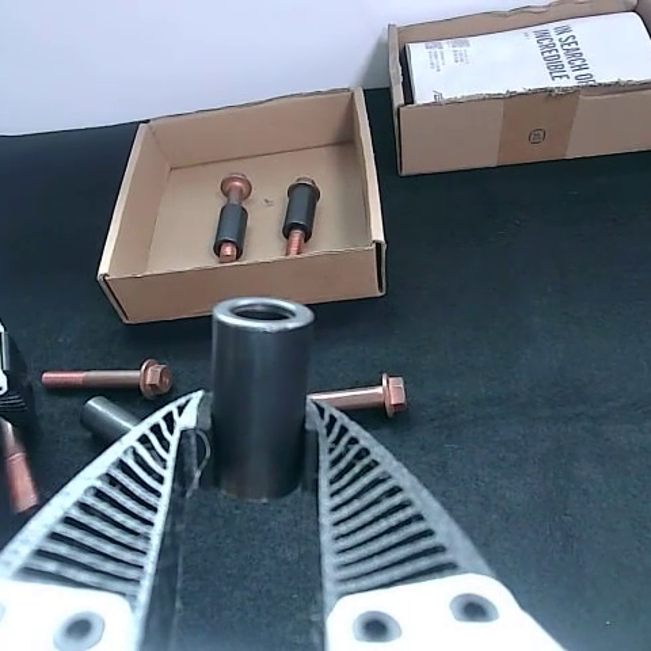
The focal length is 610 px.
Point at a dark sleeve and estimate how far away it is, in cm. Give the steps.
Location: (263, 399)
Edge pixels: (213, 398), (305, 398)
Span in pixels = 305 - 213 = 92 px
True span ~ 1.9 cm
Distance = focal length * true span / span in pixels = 610 * 1.9 / 92 = 12.6 cm
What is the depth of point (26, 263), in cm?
41.8
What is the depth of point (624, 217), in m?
0.35
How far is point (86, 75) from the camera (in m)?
0.48
